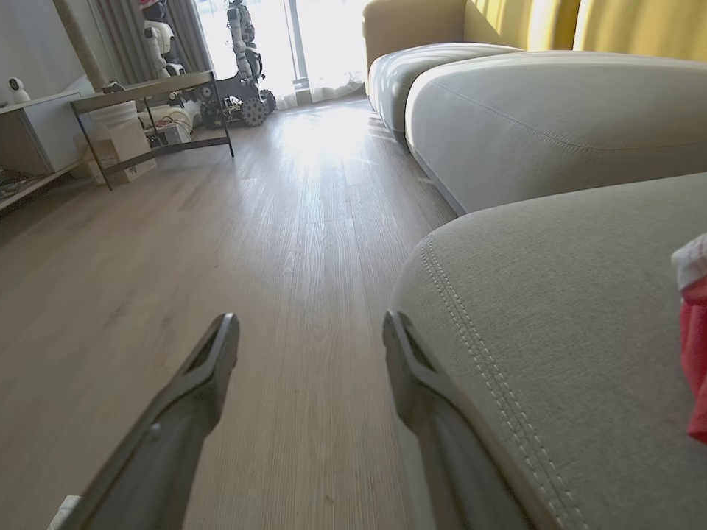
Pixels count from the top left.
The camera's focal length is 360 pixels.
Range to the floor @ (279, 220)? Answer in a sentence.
The floor @ (279, 220) sits 124.0 centimeters from the camera.
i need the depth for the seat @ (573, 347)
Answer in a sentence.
From where the picture was taken, the seat @ (573, 347) is about 21.6 centimeters away.
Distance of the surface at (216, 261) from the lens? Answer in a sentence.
The camera sees the surface at (216, 261) at a depth of 105.7 centimeters.
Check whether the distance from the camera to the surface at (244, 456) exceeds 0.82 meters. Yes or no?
no
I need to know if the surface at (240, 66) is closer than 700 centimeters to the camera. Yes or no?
yes
